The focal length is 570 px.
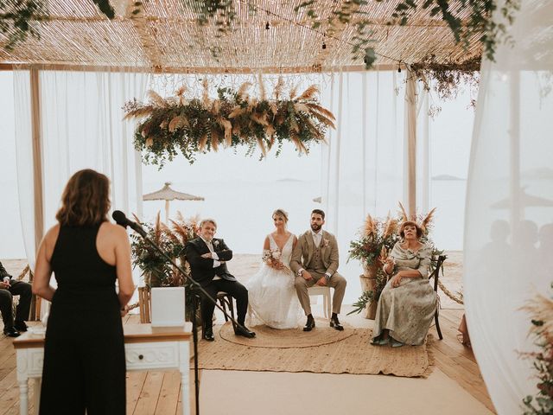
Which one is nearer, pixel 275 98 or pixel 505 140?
pixel 505 140

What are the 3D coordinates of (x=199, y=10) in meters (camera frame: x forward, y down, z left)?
(2.80, -0.96, 0.38)

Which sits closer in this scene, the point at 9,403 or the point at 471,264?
the point at 471,264

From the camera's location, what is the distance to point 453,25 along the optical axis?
2426 millimetres

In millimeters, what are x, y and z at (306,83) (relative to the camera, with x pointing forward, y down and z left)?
(6879, -1487, -358)

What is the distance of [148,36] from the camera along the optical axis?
5.81 metres

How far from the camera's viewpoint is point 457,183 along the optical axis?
3816cm

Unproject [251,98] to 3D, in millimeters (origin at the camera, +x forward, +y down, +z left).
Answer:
(5715, -1089, 245)

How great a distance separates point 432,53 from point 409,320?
2.87 m

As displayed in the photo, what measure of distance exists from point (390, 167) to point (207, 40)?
109 inches

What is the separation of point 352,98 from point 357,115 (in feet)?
0.70

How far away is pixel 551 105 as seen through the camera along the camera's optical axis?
7.93ft

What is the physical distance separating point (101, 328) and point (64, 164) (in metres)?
4.77

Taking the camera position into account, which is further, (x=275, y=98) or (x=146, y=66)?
(x=146, y=66)

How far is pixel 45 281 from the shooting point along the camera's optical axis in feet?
9.13

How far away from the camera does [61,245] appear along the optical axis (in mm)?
2639

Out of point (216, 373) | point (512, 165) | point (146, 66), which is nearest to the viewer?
point (512, 165)

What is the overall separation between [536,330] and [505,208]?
0.52 metres

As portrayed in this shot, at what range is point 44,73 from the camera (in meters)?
6.92

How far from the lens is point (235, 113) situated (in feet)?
18.5

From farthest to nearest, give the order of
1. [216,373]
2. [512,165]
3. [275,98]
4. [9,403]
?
[275,98]
[216,373]
[9,403]
[512,165]

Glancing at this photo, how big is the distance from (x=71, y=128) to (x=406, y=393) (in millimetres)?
5005

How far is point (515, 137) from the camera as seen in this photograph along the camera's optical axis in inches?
95.7
